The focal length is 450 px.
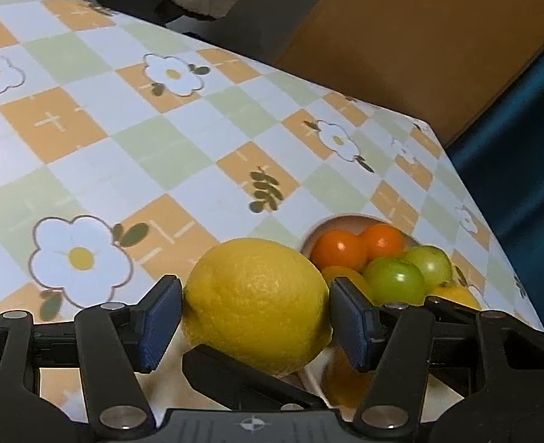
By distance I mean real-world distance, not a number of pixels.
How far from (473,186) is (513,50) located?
0.23m

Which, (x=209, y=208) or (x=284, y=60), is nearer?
(x=209, y=208)

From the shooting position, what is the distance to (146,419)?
2.53 inches

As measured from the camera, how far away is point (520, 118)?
1.989 feet

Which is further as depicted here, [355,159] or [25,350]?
[355,159]

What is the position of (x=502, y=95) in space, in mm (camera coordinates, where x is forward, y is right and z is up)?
(620, 369, 191)

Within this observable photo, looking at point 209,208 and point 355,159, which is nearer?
point 209,208

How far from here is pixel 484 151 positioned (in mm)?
657

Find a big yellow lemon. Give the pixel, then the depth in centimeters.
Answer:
[259,306], 14.2 centimeters

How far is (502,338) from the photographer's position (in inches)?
3.21

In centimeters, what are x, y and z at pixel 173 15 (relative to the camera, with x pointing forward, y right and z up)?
(95.5, -23.2, 48.3)

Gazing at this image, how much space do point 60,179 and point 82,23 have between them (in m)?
0.18

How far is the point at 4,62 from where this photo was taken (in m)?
0.26

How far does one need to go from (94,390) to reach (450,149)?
73.1 centimetres

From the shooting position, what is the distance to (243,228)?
298 millimetres

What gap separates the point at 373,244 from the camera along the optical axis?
1.032 ft

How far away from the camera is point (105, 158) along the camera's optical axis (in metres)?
0.26

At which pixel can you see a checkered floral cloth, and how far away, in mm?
(27, 136), 237 mm

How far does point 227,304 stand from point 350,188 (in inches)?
10.95
